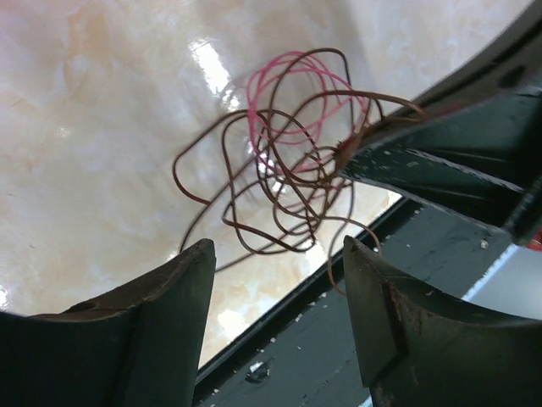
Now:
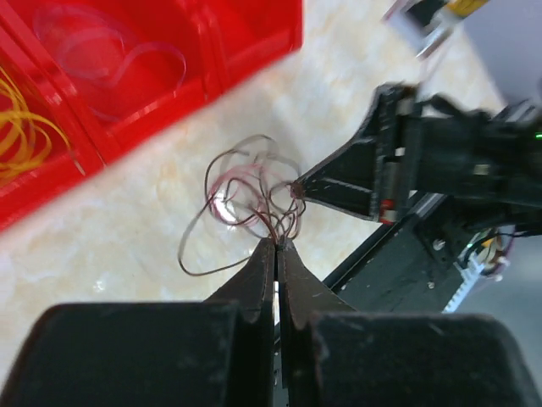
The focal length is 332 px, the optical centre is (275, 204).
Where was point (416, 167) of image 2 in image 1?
moved
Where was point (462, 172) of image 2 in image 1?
moved
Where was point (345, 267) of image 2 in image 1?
[384, 220]
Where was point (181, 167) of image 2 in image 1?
[118, 28]
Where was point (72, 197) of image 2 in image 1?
out of view
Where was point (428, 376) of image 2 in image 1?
on the gripper
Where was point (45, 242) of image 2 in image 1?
out of view
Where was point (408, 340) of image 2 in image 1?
on the gripper
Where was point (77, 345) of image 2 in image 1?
on the gripper
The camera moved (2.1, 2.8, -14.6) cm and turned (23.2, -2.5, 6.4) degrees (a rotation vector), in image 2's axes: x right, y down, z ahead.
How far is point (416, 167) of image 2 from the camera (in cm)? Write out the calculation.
In image 1: it moved, so can't triangulate
Estimated depth ≈ 22.7 cm
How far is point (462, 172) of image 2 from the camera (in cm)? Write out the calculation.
In image 1: it moved, so can't triangulate
Estimated depth ≈ 22.5 cm
